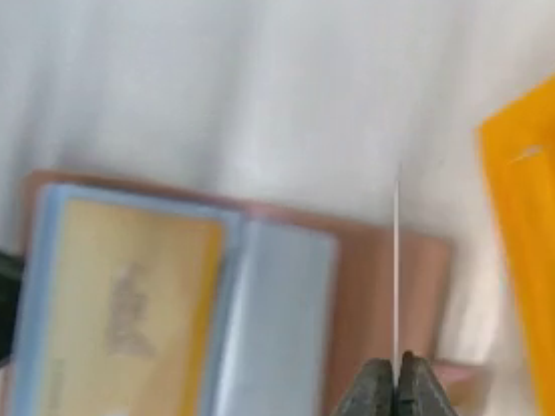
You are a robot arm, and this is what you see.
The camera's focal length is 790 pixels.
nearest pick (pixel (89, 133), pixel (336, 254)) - pixel (336, 254)
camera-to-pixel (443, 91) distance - 10.5 in
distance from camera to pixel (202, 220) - 11.1 in
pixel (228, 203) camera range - 11.6 in
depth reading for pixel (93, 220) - 11.2 in
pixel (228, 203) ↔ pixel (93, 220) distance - 1.8 in
